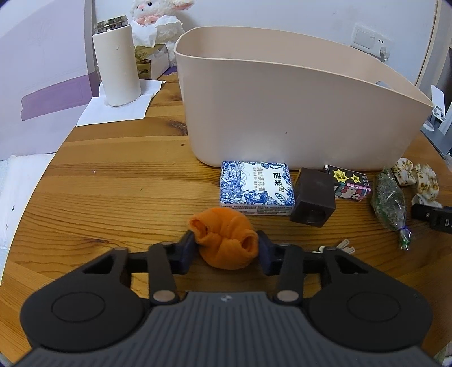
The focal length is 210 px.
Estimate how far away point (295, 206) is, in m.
0.17
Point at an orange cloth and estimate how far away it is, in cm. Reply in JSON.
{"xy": [225, 238], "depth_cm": 13.9}
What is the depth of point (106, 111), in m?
0.30
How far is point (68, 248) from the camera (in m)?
0.15
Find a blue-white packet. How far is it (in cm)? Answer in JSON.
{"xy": [255, 187], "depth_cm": 17.9}
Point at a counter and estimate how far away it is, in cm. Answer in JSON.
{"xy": [113, 191], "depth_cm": 19.6}
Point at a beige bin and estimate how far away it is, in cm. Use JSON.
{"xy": [296, 104], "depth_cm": 14.5}
